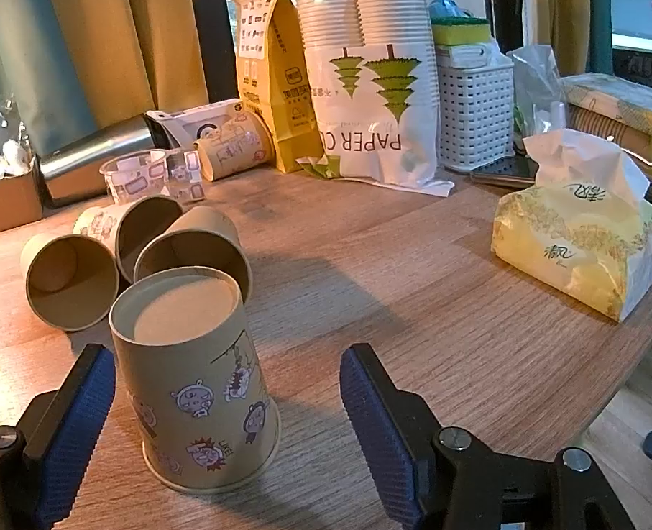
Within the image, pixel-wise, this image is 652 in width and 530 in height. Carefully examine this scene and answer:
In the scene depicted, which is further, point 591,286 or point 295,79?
point 295,79

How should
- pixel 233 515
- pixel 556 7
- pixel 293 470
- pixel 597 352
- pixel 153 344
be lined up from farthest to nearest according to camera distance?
pixel 556 7 > pixel 597 352 > pixel 293 470 > pixel 233 515 > pixel 153 344

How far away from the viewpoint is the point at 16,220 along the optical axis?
43.9cm

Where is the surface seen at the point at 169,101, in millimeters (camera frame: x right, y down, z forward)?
(-211, -227, 554)

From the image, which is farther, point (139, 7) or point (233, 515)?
point (139, 7)

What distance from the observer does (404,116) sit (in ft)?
1.34

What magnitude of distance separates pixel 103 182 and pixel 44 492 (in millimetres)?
512

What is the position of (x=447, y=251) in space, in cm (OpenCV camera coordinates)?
(9.7, -1.0, 34.1)

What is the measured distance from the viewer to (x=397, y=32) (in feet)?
1.22

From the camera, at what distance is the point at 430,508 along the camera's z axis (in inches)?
2.82

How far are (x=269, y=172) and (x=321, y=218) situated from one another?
14.9 centimetres

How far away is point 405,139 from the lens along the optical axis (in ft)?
1.38

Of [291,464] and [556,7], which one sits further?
[556,7]

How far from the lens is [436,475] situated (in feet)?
0.26

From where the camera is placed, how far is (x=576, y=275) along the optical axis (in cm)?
26.4

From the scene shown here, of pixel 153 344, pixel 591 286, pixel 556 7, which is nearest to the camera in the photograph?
pixel 153 344

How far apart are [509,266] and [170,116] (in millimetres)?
457

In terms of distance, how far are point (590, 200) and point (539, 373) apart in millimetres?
124

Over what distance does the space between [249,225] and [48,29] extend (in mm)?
352

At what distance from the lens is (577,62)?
0.92m

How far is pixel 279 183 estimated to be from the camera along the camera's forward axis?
491 mm

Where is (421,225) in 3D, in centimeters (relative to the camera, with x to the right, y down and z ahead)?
(8.4, -3.3, 38.0)

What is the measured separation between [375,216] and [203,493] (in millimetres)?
288
